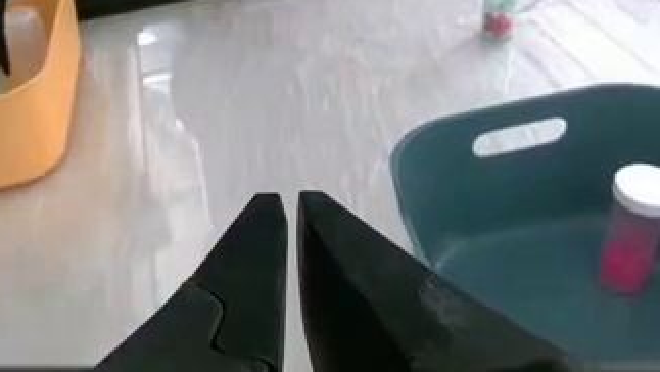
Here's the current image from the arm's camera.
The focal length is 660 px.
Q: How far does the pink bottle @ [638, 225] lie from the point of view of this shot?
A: The depth is 30.8 cm.
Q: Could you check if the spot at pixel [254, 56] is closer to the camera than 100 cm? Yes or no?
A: Yes
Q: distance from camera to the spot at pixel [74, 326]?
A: I'd estimate 34.1 cm.
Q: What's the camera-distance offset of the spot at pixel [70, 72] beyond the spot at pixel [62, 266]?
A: by 9.3 cm
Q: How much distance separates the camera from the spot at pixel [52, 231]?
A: That's 39.2 cm.
